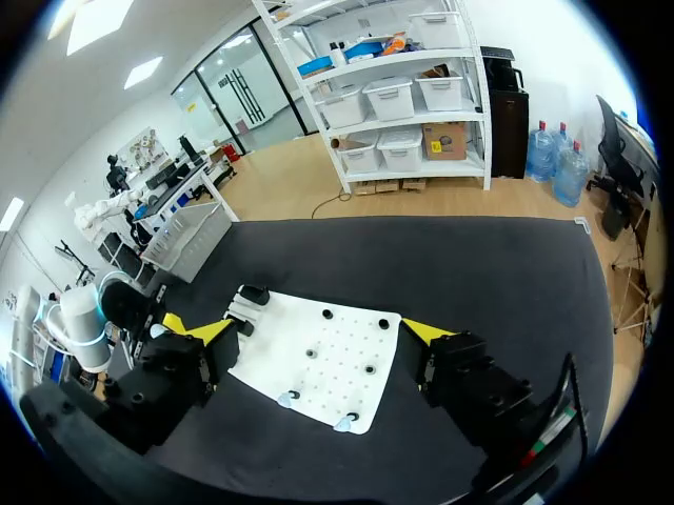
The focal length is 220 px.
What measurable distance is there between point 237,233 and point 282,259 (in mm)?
209

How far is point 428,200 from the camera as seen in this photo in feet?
4.726

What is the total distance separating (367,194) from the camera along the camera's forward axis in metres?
1.745

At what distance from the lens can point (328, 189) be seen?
2.005 metres

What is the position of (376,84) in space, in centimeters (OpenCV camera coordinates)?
(33.4, -102.5, 112.0)

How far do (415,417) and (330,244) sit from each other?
0.309m

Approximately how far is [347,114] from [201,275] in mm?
1288

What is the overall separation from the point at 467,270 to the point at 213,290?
48.1cm

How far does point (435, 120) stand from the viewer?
107.5 centimetres

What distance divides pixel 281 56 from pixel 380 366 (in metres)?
3.718

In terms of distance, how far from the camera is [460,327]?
219 mm

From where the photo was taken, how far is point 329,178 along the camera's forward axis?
214.1 centimetres

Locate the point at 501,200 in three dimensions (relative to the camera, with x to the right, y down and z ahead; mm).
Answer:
(1224, -310, 1150)

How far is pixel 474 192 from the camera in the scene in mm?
1305

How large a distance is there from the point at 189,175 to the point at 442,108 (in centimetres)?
213.4

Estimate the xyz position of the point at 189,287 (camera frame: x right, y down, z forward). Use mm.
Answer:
(-343, 108, 486)

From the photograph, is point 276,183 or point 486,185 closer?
point 486,185

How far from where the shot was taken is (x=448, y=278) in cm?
26.8

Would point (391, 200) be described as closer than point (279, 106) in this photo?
Yes

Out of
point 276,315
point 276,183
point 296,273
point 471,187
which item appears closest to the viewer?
point 276,315

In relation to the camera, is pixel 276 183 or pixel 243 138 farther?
pixel 243 138

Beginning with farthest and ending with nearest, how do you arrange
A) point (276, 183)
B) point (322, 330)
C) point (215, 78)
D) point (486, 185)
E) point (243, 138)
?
point (243, 138), point (215, 78), point (276, 183), point (486, 185), point (322, 330)

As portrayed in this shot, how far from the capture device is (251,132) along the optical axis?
3711 millimetres
